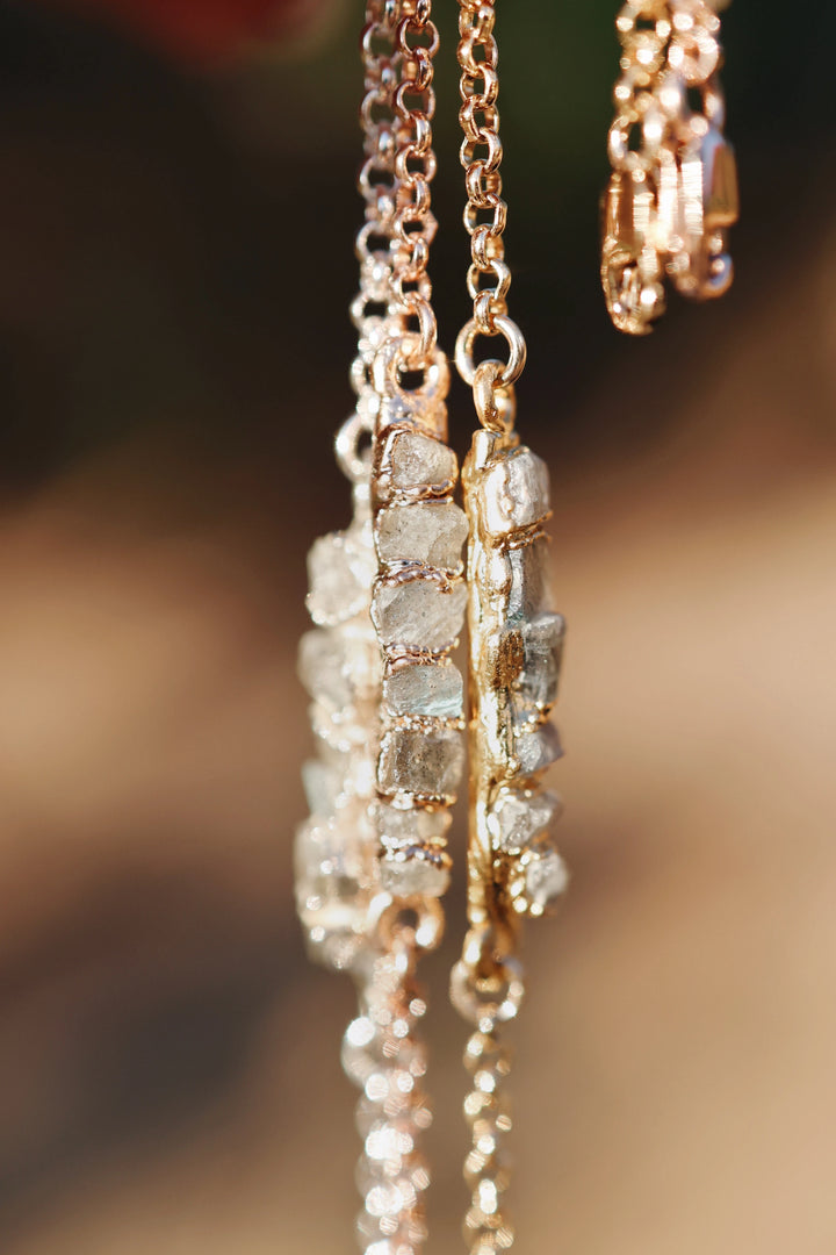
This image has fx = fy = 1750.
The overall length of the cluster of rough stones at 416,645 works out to 2.4 centimeters.
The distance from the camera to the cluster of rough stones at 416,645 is 8.6 centimeters.
